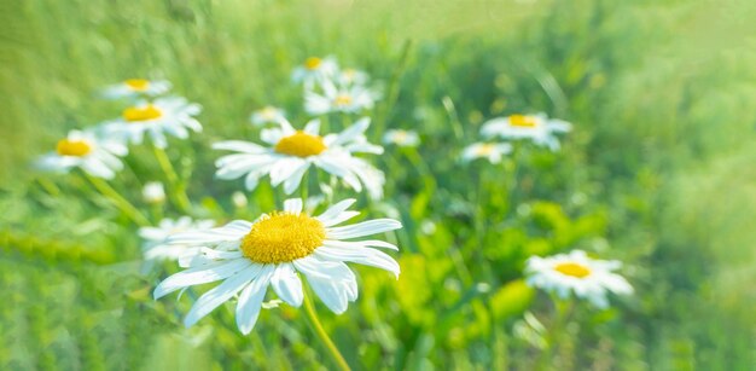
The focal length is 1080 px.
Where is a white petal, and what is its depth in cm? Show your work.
Location: (201, 276)
Opposite edges: (152, 294), (251, 262)
Span in the image = sqrt((251 - 152)**2 + (294 - 262)**2) = 104 px
True span ~ 2.1 cm
Depth = focal length * true span / span in the image = 1080 * 2.1 / 104 = 21.8 cm
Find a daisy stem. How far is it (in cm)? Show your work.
Location: (117, 200)
Opposite edges: (82, 172), (147, 225)
Span in the image = sqrt((147 - 82)**2 + (225 - 172)**2) = 84 px
True span ~ 2.8 cm
Depth = focal length * true span / span in the image = 1080 * 2.8 / 84 = 36.0 cm
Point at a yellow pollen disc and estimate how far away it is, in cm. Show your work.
Location: (283, 238)
Opposite edges: (240, 247), (325, 229)
Span in the image = sqrt((325 - 240)**2 + (247 - 229)**2) = 87 px
True span ~ 1.8 cm
Depth = focal length * true span / span in the image = 1080 * 1.8 / 87 = 22.3 cm
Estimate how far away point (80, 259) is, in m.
0.34
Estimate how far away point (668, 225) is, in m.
0.46
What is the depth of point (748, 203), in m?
0.43
